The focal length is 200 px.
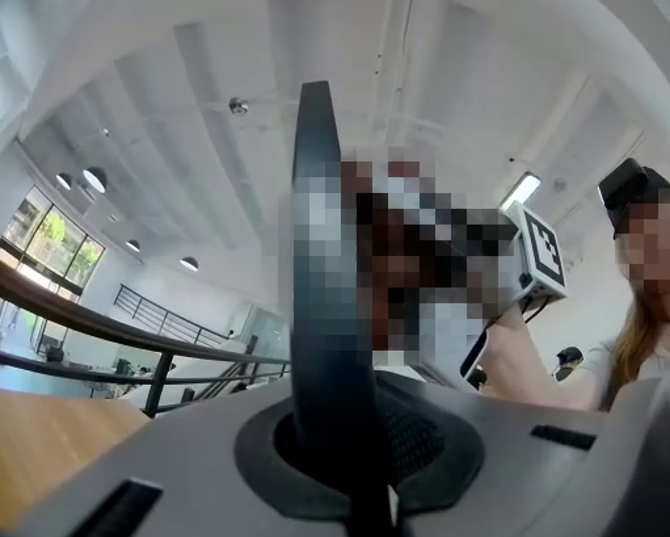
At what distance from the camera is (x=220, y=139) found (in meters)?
2.947

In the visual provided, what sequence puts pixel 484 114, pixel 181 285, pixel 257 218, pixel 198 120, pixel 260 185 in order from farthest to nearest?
pixel 181 285 → pixel 257 218 → pixel 260 185 → pixel 198 120 → pixel 484 114

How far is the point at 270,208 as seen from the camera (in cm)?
432.3

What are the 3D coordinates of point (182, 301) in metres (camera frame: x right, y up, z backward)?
(-5.073, -1.055, -5.774)

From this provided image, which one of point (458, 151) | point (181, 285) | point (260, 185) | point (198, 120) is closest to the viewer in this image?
point (458, 151)

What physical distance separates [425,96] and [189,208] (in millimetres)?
5829

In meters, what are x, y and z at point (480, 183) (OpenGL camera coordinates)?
(1.943, 1.177, -2.172)

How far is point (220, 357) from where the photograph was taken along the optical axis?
135.5 cm

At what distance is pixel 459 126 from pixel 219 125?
356.5 cm

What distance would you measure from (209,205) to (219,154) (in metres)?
1.828

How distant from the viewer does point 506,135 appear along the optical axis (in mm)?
1531

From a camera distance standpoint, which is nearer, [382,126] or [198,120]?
[382,126]

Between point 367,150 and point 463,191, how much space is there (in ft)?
4.781

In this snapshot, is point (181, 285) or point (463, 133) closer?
point (463, 133)

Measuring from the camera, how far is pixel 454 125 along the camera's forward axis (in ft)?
5.691

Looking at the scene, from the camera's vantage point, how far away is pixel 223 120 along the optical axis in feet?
8.569

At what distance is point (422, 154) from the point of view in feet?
7.203

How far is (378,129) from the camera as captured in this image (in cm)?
209.2

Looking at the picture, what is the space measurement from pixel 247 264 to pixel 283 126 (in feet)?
15.621

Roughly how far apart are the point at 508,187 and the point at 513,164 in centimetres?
35.0

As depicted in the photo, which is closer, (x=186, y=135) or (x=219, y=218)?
(x=186, y=135)

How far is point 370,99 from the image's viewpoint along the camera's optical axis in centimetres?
181.3

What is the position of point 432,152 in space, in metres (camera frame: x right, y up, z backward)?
(1.195, 1.470, -2.132)
